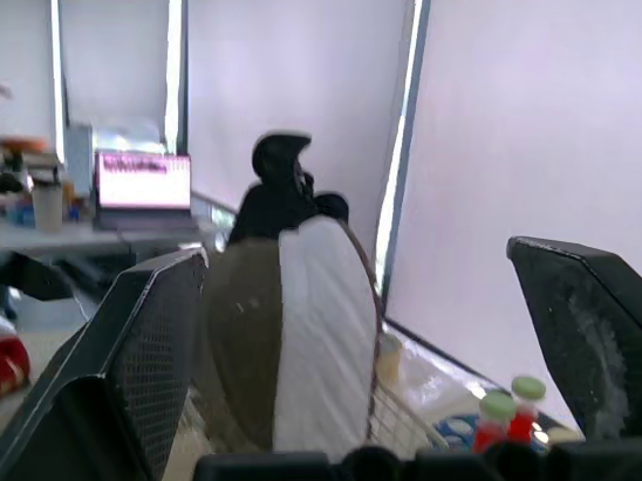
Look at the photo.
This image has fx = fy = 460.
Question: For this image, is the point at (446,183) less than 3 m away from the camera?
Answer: Yes.

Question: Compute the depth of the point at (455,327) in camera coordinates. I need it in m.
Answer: 1.001

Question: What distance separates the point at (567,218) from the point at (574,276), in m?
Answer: 0.796

